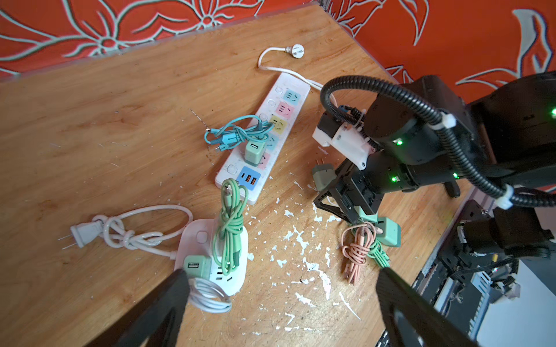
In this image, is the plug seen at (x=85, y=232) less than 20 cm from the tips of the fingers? no
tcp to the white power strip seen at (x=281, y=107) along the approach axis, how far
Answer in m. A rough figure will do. 0.37 m
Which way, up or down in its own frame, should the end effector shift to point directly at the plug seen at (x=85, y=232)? down
